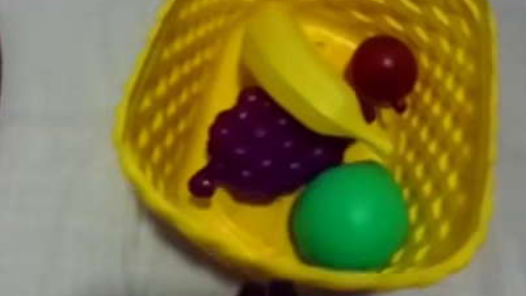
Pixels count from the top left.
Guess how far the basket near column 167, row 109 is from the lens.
26 cm

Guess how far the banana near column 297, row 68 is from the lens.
26 cm

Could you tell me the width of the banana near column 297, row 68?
3 cm

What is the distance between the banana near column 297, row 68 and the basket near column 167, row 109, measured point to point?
7 cm

